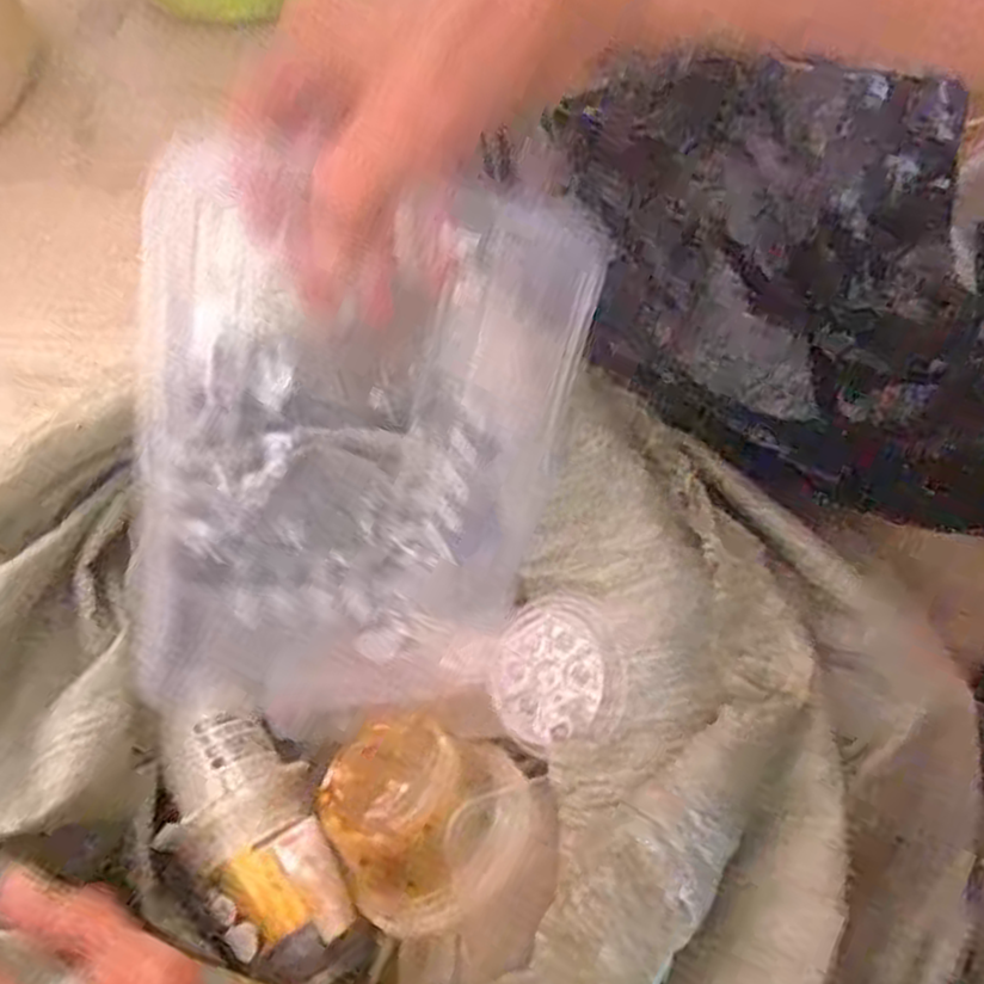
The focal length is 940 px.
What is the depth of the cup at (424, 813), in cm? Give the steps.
Endpoints: (415, 712), (415, 938)
True size ≈ 12.1 cm
Apparent size = 938 − 712 = 226 px
Depth = focal length × true size ÷ apparent size = 940 × 12.1 ÷ 226 = 50.3 cm
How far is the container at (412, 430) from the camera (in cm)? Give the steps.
Endpoints: (221, 134), (221, 696)
True size ≈ 24.8 cm
Apparent size = 696 − 134 = 562 px
Depth = focal length × true size ÷ apparent size = 940 × 24.8 ÷ 562 = 41.5 cm
